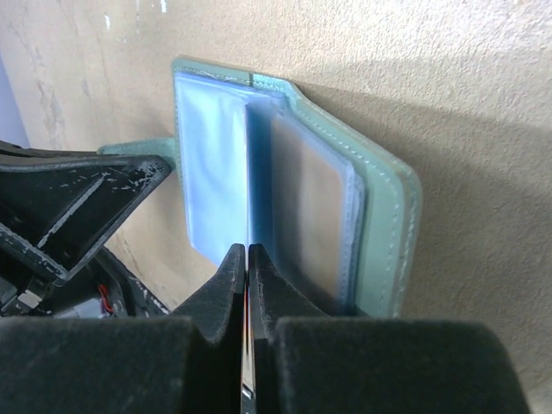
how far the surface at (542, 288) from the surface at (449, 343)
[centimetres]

8

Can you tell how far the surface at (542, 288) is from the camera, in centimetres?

10

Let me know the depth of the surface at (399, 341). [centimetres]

3

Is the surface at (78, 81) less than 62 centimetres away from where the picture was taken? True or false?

True

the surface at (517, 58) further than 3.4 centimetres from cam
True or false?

True

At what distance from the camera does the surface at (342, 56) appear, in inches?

5

